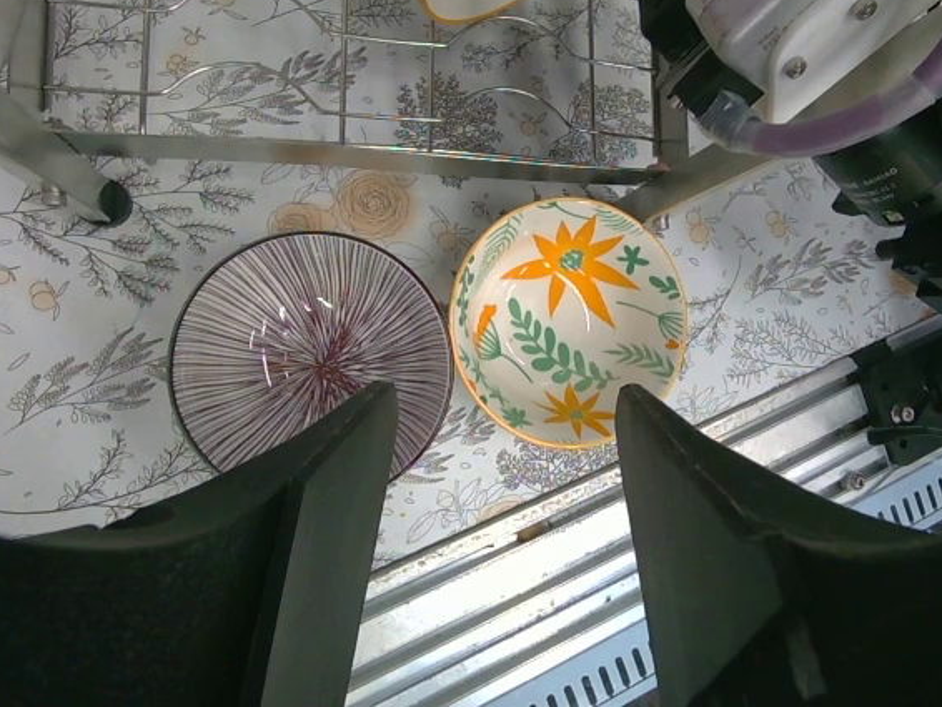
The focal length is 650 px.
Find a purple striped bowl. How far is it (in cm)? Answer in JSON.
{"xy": [300, 320], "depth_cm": 30.5}
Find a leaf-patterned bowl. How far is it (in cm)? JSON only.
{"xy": [566, 306], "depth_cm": 35.9}
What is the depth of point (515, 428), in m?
0.308
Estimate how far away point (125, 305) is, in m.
0.309
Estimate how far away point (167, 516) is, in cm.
7.4
